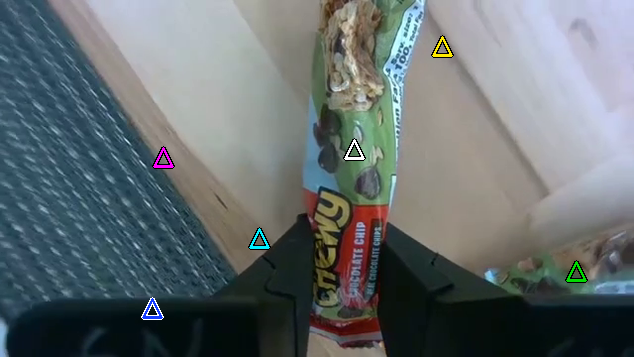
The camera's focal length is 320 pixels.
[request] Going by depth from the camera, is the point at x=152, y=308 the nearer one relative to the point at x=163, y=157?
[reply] yes
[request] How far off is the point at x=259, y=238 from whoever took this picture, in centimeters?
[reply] roughly 12.1 centimeters
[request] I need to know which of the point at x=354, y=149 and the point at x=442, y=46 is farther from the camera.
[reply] the point at x=442, y=46
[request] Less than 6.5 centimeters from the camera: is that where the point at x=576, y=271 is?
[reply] no
